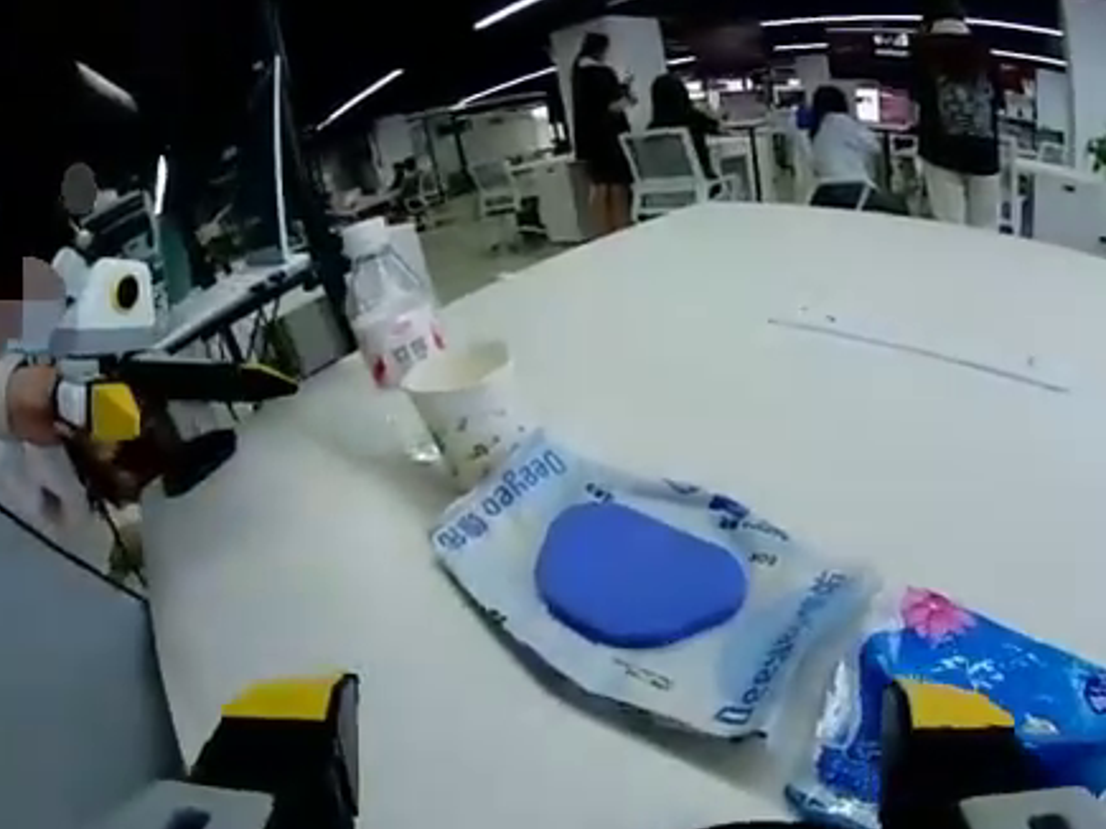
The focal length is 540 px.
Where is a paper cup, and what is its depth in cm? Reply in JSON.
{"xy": [466, 395], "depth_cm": 29.2}
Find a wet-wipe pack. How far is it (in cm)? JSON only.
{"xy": [652, 591], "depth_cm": 23.6}
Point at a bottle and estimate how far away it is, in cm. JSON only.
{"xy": [392, 319], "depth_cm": 32.5}
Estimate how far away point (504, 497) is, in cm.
30.4
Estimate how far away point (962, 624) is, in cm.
18.5
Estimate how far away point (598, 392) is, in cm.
42.7
